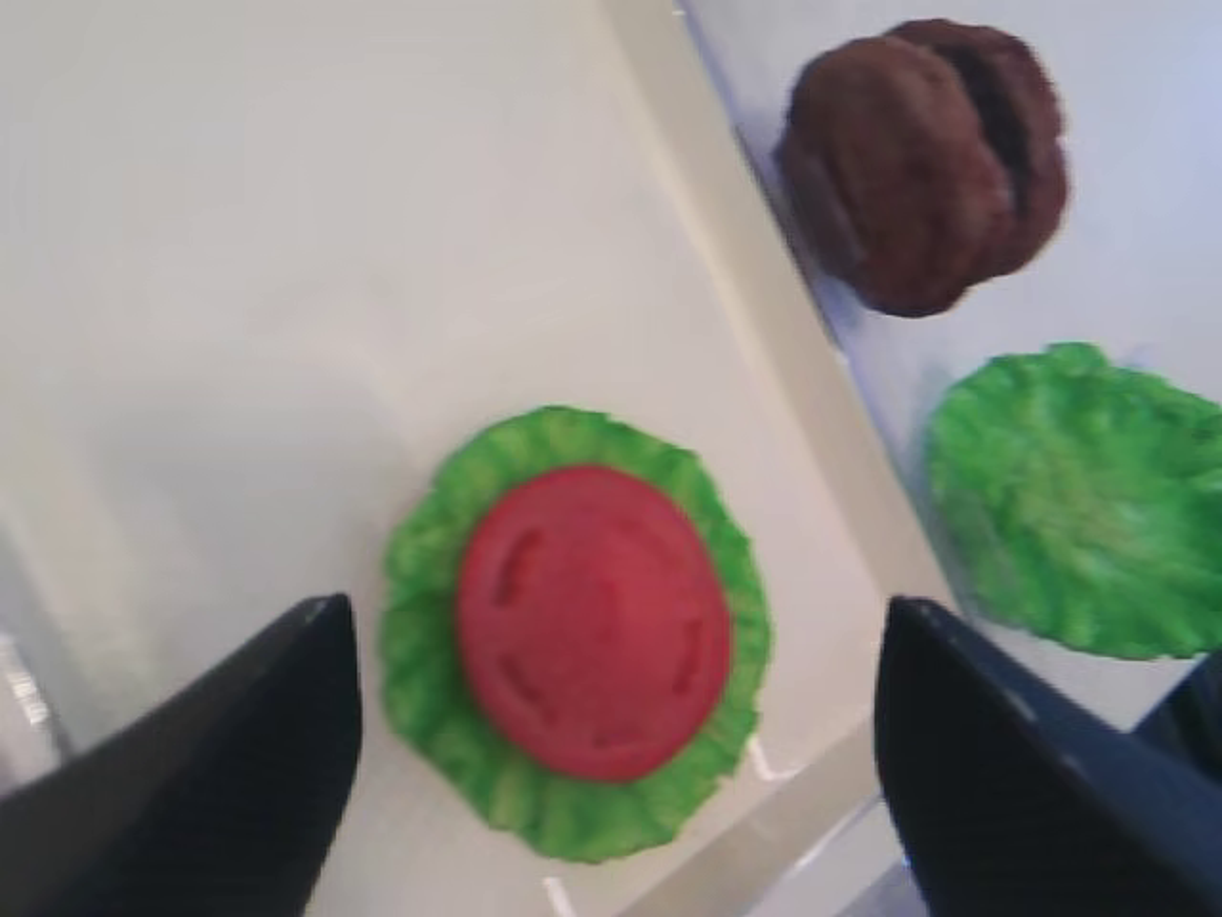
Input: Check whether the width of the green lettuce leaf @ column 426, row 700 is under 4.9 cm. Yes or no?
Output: No.
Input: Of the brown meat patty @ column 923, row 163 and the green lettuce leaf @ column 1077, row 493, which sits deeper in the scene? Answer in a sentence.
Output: That's the green lettuce leaf.
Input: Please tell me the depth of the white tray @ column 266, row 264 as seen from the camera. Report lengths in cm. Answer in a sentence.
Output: That's 25.8 cm.
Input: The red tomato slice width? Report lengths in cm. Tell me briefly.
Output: Around 6.8 cm, I'd say.
